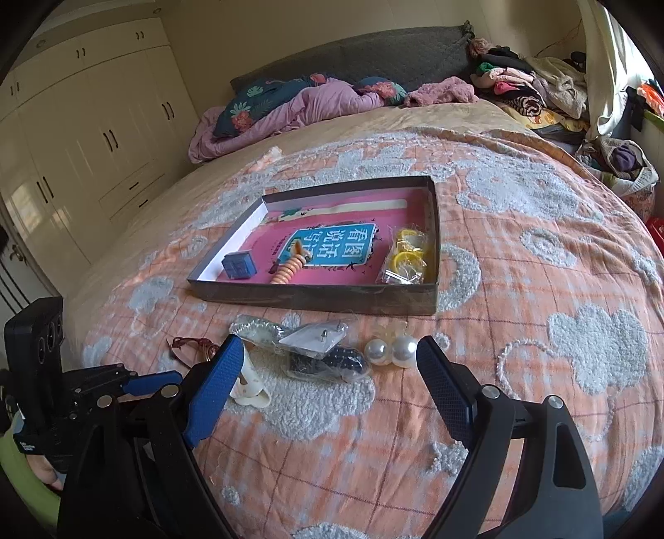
Q: Where along the depth axis is pixel (249, 431), counting from the camera, in millimetres? Digits only.
A: 181
Q: Measure how far pixel (479, 205) and the rumpled pink blanket seen at (315, 103) are from each other. Use millimetres. Digits only. Not visible? Then just say "None".
A: 1351
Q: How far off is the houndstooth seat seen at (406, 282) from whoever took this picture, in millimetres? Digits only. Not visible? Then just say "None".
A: None
